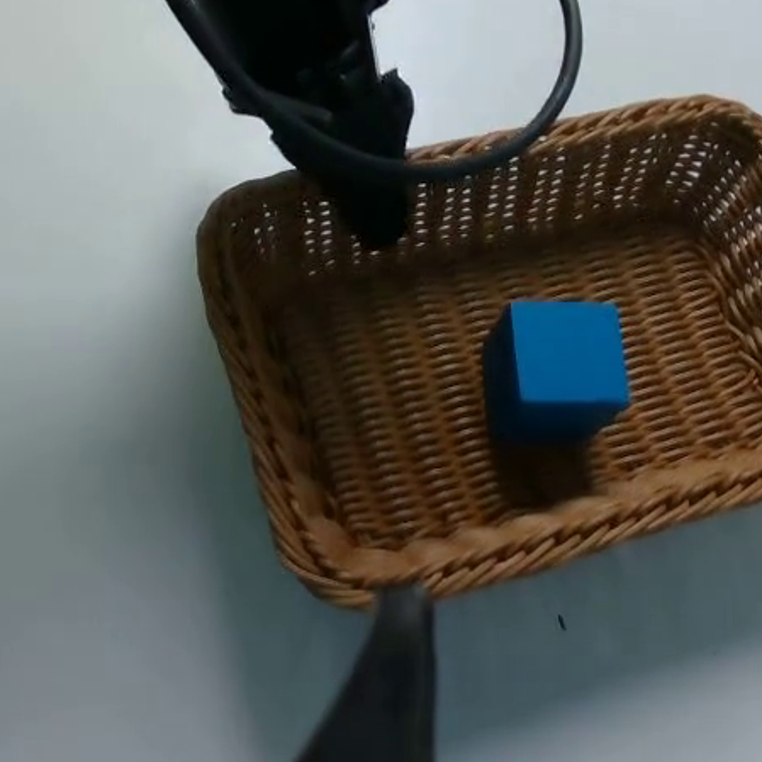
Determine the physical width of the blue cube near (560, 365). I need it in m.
Just about 0.068 m.
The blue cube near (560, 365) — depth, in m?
Approximately 0.446 m.
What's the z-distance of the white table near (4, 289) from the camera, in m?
About 0.484 m from the camera.
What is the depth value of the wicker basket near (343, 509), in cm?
The wicker basket near (343, 509) sits about 46.5 cm away.
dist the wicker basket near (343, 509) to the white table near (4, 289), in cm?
It comes to 18.9 cm.
